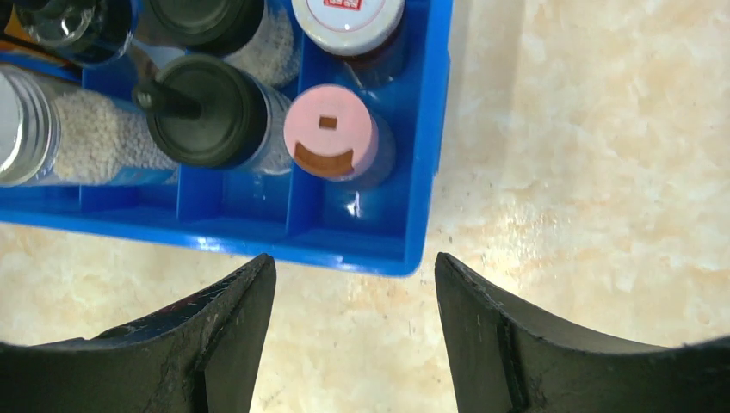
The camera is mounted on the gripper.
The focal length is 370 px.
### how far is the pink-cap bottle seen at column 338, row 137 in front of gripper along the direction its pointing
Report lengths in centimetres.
The pink-cap bottle seen at column 338, row 137 is 7 centimetres ahead.

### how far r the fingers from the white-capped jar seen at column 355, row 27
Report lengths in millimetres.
126 millimetres in a straight line.

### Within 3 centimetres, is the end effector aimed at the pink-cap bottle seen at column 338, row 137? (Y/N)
Y

